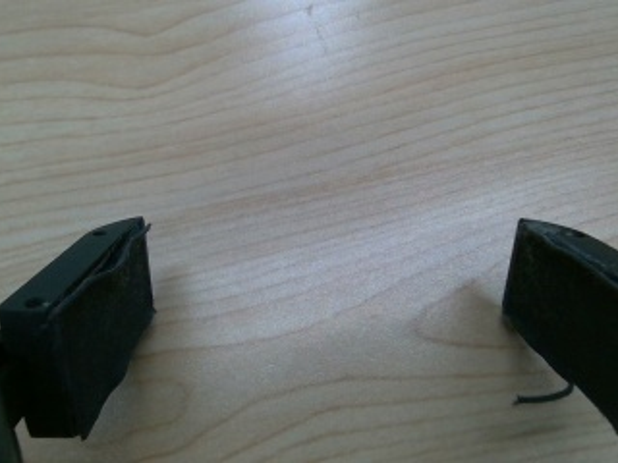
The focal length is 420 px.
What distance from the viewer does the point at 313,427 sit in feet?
0.302

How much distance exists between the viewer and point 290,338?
10.0 centimetres

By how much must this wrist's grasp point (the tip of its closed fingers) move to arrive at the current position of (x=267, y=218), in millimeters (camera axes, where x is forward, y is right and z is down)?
(-1, -15, -11)

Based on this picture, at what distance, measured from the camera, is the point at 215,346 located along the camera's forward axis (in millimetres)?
99

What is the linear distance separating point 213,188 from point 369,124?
0.051 m

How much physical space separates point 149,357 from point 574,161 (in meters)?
0.129

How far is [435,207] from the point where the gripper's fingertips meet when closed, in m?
0.035

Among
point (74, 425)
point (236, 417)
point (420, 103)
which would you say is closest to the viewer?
point (74, 425)

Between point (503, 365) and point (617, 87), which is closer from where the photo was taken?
point (503, 365)

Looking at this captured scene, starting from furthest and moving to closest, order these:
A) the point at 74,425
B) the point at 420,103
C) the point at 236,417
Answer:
the point at 420,103, the point at 236,417, the point at 74,425

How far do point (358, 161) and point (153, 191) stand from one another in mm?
59

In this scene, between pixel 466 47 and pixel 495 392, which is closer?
pixel 495 392

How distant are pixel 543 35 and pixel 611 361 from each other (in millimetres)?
125

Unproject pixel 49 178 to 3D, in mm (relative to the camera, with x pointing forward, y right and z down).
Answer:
(117, -76, -15)

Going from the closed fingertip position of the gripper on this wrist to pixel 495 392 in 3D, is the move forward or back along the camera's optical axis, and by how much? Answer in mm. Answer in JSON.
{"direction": "back", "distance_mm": 17}

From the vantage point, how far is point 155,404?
93 millimetres

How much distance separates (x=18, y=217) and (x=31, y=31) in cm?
7.7

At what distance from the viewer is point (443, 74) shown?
0.139 m

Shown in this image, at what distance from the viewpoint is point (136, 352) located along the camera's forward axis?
0.319 ft

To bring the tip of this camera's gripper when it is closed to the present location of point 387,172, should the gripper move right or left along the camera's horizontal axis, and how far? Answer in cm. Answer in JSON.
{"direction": "right", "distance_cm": 1.9}

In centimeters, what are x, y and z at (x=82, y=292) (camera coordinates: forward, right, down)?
(6.3, -3.5, 0.9)

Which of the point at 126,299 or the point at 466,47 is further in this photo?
the point at 466,47

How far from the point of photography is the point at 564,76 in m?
0.141

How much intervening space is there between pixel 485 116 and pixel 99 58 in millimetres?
128

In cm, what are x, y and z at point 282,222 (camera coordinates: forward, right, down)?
(11.3, -0.7, -0.2)

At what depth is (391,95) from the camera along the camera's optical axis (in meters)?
0.135

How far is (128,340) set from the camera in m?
0.079
